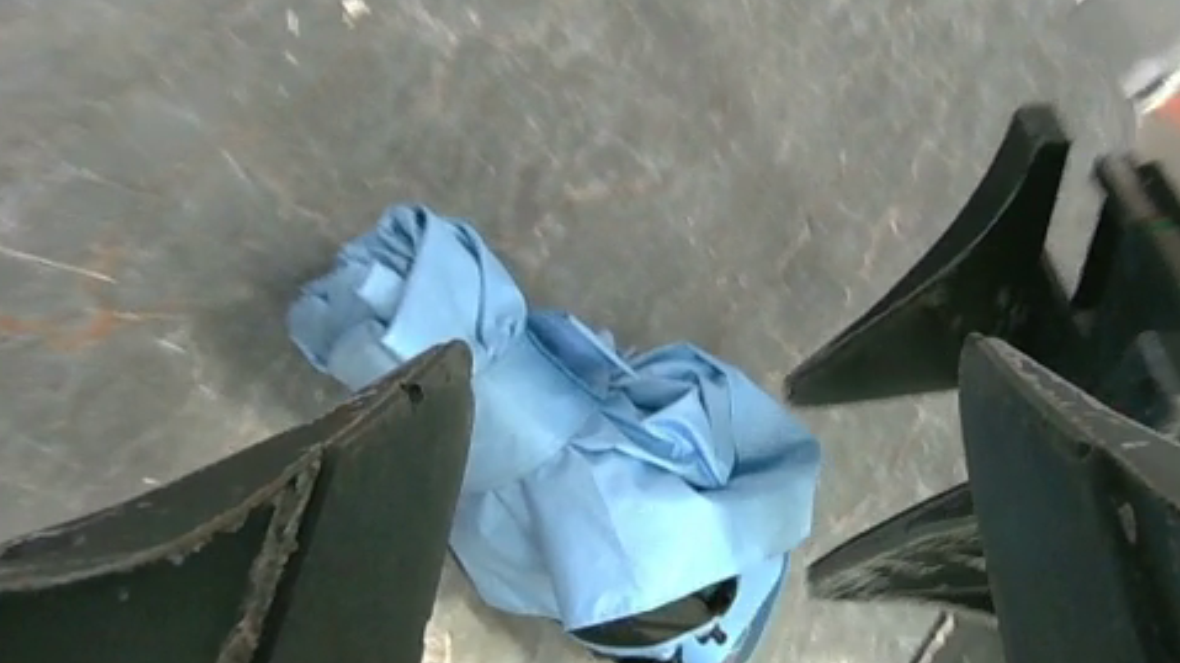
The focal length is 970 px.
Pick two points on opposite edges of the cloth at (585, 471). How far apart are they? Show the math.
True span ≈ 16.9 cm
Edges: (291, 313), (781, 576)
Span in pixels = √((781 − 291)² + (576 − 313)²) = 556 px
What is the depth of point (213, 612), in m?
0.073
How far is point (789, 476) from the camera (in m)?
0.298
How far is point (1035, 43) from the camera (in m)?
0.637
